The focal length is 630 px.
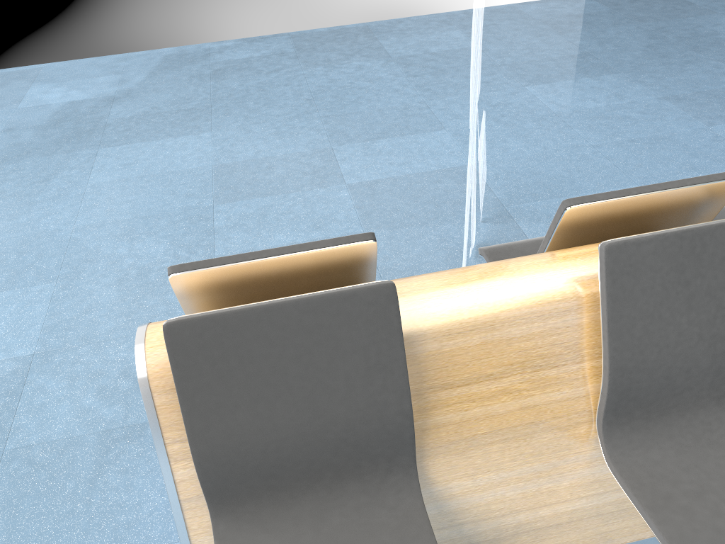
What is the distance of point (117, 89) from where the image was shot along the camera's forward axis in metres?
4.99

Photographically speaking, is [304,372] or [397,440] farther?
[397,440]

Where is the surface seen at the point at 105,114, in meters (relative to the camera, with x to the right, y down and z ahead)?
(-1.88, -1.15, 4.59)

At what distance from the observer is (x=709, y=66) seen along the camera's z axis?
453 cm

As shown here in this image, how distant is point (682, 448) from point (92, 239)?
2.82 m

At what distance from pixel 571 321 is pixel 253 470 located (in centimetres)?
82

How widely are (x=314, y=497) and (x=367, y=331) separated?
436 millimetres

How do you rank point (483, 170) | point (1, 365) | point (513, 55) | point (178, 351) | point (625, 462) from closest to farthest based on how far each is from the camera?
point (178, 351)
point (625, 462)
point (1, 365)
point (483, 170)
point (513, 55)

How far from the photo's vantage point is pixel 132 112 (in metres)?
4.59

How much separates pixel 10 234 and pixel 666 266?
3.19 metres

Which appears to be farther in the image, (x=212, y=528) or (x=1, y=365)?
(x=1, y=365)

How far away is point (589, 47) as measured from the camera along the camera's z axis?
5.04 m

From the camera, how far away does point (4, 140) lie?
14.2ft

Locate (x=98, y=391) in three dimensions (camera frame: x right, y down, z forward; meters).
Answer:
(-1.00, 0.45, 2.37)

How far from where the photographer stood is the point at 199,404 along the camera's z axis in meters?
1.32

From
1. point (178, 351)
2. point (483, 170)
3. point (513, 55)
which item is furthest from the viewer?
point (513, 55)

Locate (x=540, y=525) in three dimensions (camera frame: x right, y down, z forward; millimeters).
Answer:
(467, 664, 1648)

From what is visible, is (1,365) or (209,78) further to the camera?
(209,78)

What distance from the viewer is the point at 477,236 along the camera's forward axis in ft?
9.91

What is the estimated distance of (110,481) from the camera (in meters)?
2.05

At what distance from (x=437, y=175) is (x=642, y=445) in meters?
2.21

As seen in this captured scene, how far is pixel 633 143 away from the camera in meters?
3.67

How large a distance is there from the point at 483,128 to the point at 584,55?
268cm
